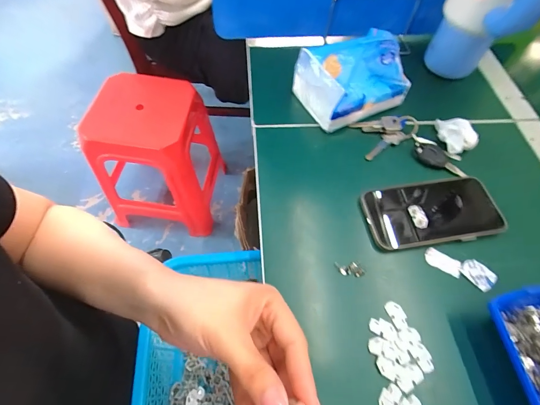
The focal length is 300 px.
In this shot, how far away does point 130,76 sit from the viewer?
2.853 feet

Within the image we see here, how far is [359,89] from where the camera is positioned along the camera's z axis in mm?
396

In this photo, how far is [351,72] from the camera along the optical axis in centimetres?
37.6

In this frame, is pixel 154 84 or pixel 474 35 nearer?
pixel 474 35

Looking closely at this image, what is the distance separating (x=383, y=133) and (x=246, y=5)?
1.052 feet

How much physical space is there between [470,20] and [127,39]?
0.845 m

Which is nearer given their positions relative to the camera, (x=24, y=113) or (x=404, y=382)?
(x=404, y=382)

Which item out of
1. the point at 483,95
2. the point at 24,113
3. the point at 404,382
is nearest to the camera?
the point at 404,382

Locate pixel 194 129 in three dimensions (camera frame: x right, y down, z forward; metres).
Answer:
(-0.276, -0.268, 1.096)

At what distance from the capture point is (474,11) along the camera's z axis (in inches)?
15.82

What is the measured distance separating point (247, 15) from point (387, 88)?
11.17 inches

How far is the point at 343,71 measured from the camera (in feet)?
1.213

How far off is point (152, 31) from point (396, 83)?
27.29 inches

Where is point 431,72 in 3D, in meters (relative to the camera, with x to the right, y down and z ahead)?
(0.276, -0.222, 0.512)

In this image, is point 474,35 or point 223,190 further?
point 223,190

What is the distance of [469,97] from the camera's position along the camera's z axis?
512mm

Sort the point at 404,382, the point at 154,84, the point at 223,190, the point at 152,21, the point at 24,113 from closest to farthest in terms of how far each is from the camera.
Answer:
the point at 404,382 < the point at 152,21 < the point at 154,84 < the point at 223,190 < the point at 24,113

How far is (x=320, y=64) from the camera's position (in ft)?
1.255

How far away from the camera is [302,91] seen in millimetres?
431

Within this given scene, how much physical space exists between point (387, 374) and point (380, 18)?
1.731 ft

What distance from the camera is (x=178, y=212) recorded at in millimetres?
984

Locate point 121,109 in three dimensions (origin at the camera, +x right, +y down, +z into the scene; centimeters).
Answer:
(-40.8, -25.6, 82.1)

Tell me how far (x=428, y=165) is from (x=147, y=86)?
0.781 metres
